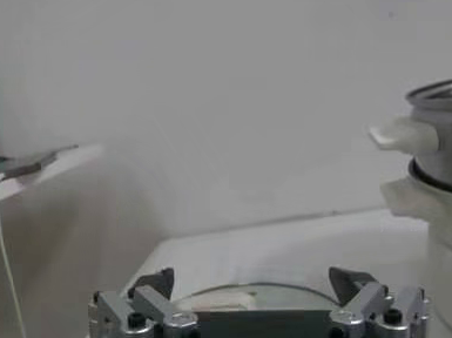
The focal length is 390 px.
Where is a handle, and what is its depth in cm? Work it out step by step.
Position in the image: (407, 136)
Endpoints: (370, 136), (438, 136)
Size in pixels = 438 - 370 = 68 px
Physical size: about 5.4 cm
Distance = focal length * physical size / size in pixels = 390 * 5.4 / 68 = 31.0 cm
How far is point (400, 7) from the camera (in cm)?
61.1
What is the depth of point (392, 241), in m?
0.564
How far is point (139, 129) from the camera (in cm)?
72.5
